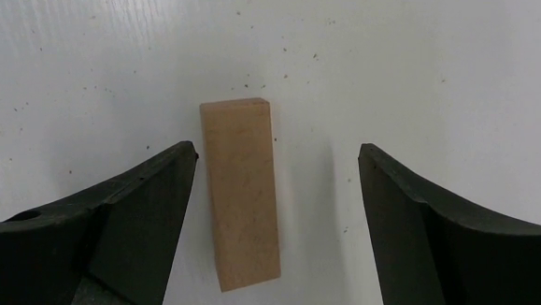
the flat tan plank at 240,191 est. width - 0.029m.
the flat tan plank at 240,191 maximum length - 0.090m.
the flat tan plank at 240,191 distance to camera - 0.165m.
